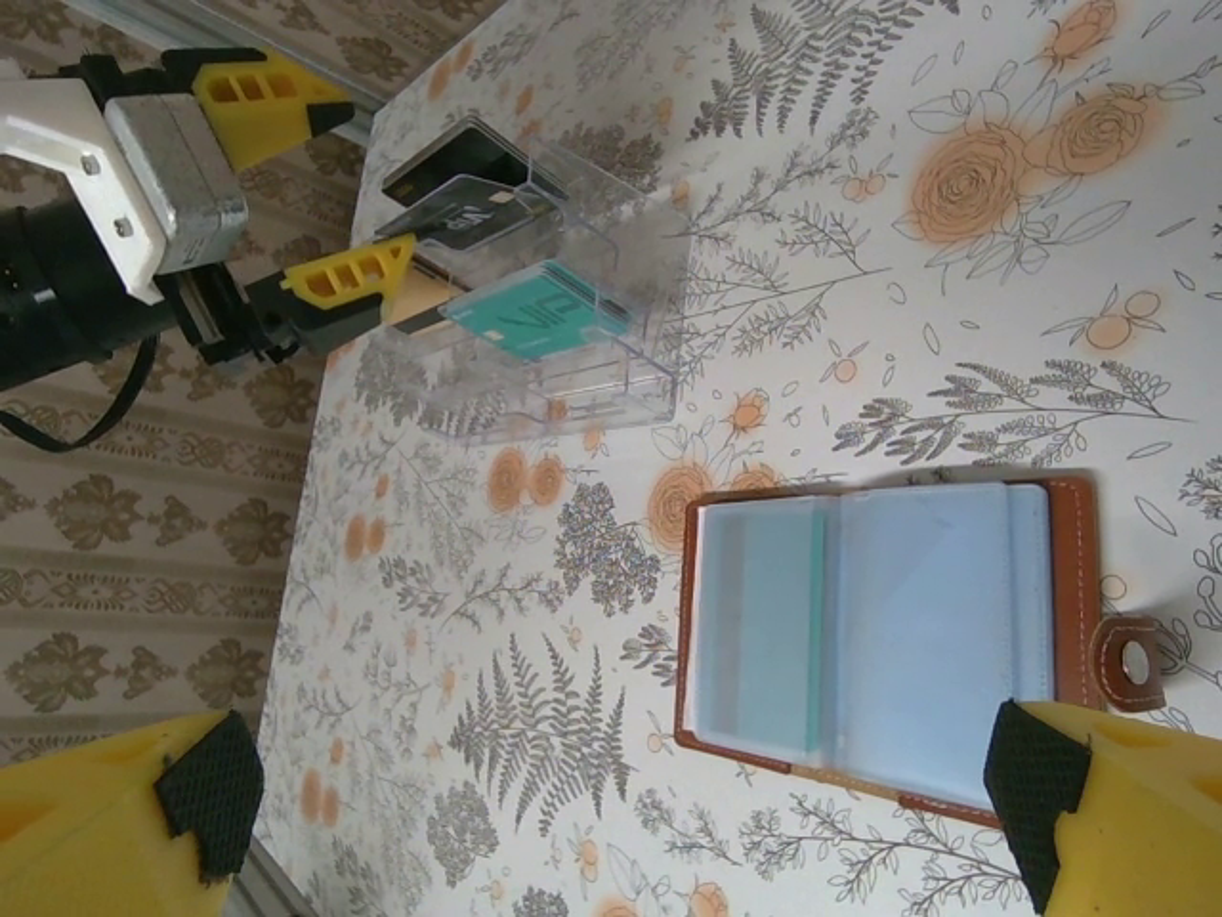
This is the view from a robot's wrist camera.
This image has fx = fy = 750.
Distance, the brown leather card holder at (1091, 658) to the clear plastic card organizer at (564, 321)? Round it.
10 in
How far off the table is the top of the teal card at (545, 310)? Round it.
3 in
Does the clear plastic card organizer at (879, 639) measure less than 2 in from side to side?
nope
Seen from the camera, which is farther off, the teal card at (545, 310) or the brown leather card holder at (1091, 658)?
the teal card
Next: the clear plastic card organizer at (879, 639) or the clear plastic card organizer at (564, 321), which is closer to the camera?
the clear plastic card organizer at (879, 639)
